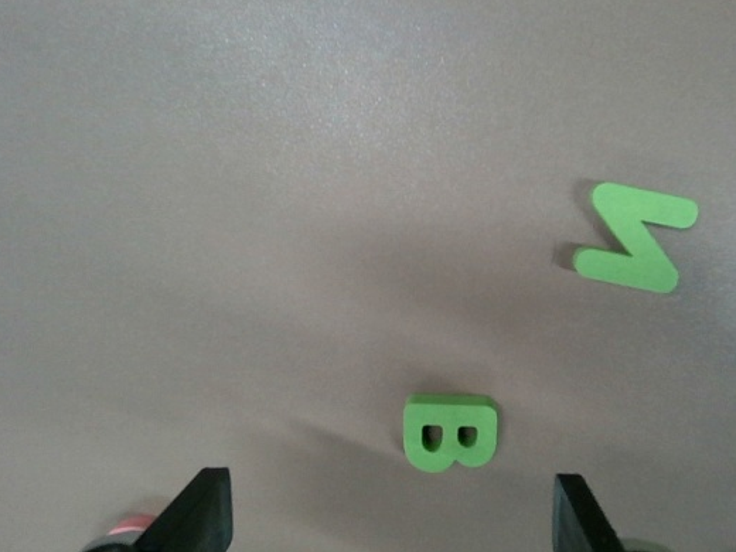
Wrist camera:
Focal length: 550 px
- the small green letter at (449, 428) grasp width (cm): 3
